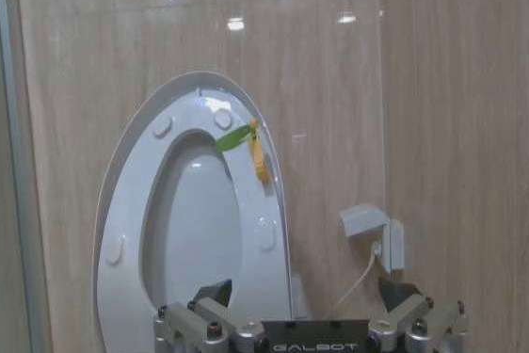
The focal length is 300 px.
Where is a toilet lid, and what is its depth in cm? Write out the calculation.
Pixel: (188, 220)
Edges: (96, 224), (284, 210)
Size in pixels = √((284 - 96)² + (224 - 210)²) = 189 px
True size ≈ 37.1 cm
Depth = focal length × true size / size in pixels = 300 × 37.1 / 189 = 58.9 cm
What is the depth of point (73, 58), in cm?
91.0
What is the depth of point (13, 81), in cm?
87.7
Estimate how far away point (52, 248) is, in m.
0.945
